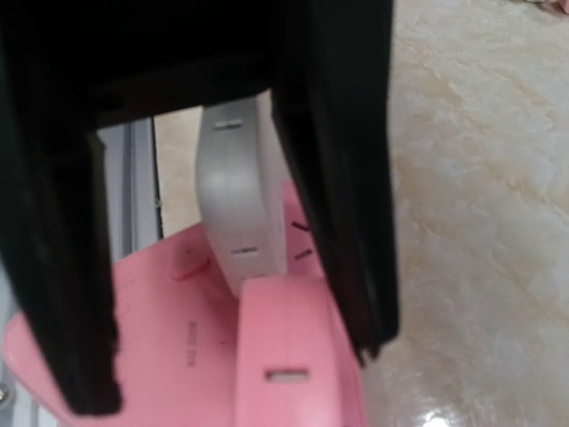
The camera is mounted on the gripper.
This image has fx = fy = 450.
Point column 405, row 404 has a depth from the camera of 152 millimeters.
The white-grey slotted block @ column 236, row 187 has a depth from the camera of 106 millimeters.
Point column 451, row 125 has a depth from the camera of 251 millimeters.
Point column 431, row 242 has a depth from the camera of 198 millimeters.
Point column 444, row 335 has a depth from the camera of 168 millimeters.
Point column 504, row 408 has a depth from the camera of 145 millimeters.
